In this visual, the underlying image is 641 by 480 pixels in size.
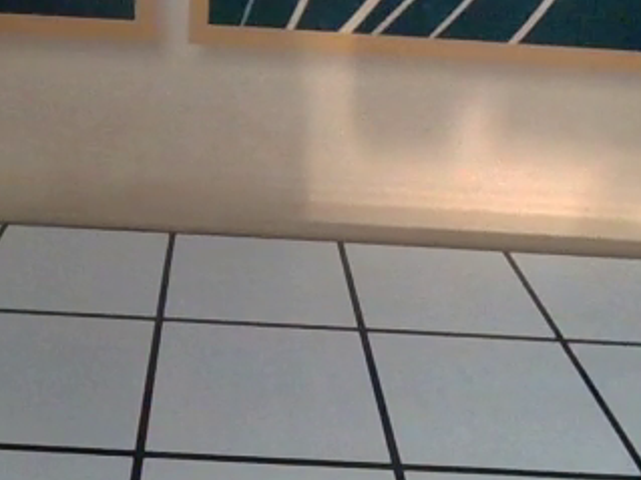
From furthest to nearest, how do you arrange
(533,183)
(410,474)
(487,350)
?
(533,183) → (487,350) → (410,474)

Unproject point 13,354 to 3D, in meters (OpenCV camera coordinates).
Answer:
(-0.138, 0.051, 0.342)

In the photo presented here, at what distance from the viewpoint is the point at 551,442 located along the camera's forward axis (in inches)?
13.09

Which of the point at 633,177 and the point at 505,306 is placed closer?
the point at 505,306

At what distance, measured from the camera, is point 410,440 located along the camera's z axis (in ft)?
1.06

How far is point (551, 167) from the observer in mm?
513

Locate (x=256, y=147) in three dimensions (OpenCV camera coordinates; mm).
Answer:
(-40, -55, 489)

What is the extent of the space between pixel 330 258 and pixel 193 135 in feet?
0.36

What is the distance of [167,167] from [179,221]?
0.04m

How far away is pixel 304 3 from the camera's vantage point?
462 mm

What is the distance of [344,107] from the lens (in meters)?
0.49

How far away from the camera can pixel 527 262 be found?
48.5 cm

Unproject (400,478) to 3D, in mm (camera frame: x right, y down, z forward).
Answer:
(31, 91, 300)

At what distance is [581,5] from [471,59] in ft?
0.21

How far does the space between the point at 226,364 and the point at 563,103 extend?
0.27 metres

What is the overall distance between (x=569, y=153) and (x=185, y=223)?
238mm

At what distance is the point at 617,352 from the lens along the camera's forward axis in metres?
0.41

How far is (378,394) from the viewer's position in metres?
0.35

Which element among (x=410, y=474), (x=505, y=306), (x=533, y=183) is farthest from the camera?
(x=533, y=183)

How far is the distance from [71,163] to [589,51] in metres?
0.31

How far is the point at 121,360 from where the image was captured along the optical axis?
13.69 inches

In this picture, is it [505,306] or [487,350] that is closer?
[487,350]
